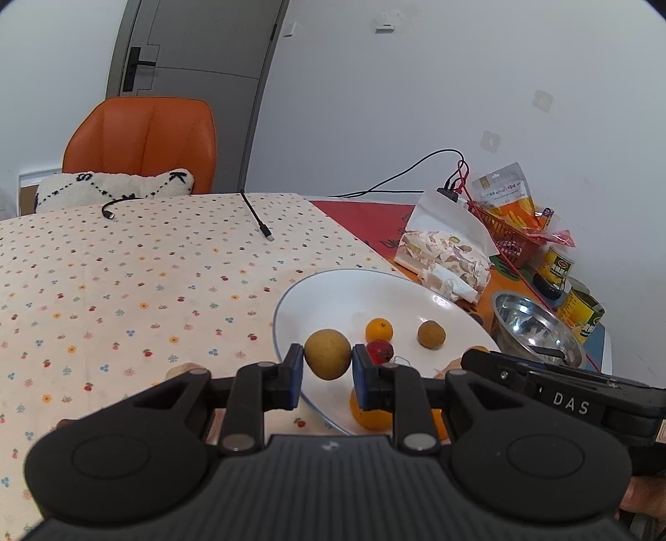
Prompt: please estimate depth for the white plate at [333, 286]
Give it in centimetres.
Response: 29.1 centimetres, roughly.

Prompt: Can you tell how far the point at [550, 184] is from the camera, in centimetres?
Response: Its depth is about 61.2 centimetres.

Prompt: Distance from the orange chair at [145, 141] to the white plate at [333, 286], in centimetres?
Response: Close to 79.2 centimetres.

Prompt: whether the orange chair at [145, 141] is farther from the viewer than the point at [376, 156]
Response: no

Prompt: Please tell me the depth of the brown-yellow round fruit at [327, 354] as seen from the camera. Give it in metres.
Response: Its depth is about 0.146 metres.

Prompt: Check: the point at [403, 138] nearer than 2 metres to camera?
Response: yes

